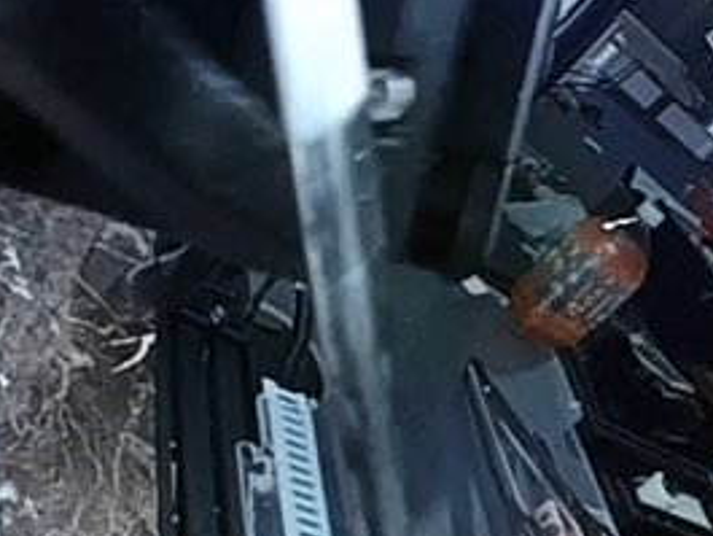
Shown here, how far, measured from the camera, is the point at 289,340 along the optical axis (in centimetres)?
71.4

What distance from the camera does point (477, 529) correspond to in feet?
2.30

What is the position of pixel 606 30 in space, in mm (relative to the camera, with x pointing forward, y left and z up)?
(881, -250, 235)

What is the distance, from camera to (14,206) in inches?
23.67

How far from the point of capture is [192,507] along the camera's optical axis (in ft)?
1.71

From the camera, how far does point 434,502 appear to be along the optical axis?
27.14 inches

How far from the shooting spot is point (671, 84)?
3.116 feet

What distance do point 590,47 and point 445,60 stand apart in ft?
2.69

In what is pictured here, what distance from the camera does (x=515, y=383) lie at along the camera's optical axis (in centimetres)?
93.0

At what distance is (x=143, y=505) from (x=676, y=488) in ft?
2.28

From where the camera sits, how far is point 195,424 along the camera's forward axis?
577mm

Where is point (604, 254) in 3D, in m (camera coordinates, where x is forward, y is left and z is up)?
(0.992, -0.272, 0.013)

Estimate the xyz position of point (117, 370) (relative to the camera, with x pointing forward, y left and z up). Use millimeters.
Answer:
(563, 149, -64)

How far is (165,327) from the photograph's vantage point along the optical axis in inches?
24.56
